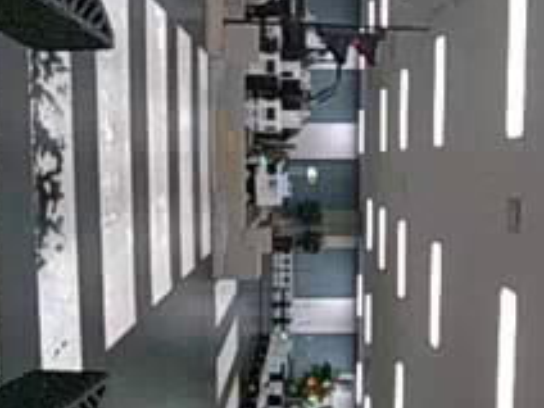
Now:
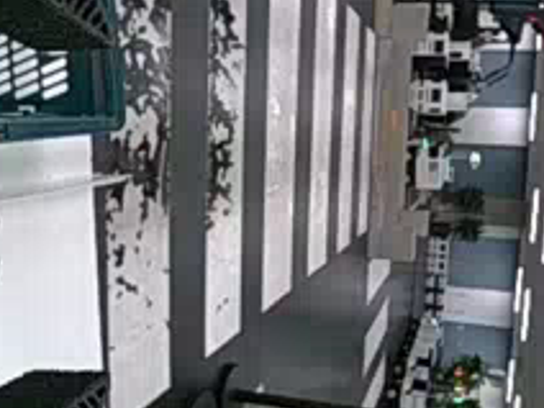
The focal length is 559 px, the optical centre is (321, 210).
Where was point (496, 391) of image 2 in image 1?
[347, 394]
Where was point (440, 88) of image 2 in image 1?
[274, 106]
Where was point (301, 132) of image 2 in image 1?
[137, 156]
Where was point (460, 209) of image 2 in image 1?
[300, 222]
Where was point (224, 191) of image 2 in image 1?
[55, 225]
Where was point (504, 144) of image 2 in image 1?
[337, 158]
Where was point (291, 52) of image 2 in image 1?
[121, 74]
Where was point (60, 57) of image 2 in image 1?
out of view
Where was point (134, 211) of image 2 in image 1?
out of view
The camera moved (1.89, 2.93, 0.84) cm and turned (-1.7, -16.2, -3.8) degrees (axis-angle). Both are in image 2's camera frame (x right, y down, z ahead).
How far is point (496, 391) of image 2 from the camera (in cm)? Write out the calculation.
Match in image 1: (347, 394)
Lens distortion: small
Without the rotation = (347, 394) rotated by (1.7, 16.2, 3.8) degrees = (498, 392)
Parallax in x = 498 - 496 = 2 px, too small to triangulate
Depth by eye ≈ 1322.8 cm
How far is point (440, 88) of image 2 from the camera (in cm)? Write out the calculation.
Match in image 1: (274, 106)
Lens distortion: small
Without the rotation = (274, 106) rotated by (1.7, 16.2, 3.8) degrees = (442, 89)
Parallax in x = 442 - 440 = 2 px, too small to triangulate
Depth by eye ≈ 881.2 cm
